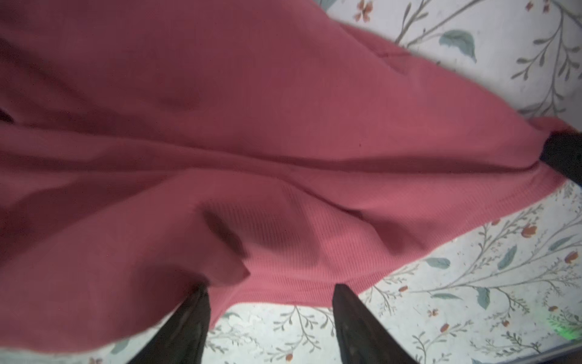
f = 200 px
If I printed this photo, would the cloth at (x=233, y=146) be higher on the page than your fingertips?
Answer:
yes
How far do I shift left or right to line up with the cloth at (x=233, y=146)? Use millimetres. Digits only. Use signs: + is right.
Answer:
-24
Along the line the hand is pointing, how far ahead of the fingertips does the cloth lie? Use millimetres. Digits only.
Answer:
58
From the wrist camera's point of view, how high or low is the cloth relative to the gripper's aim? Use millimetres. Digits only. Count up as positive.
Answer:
50
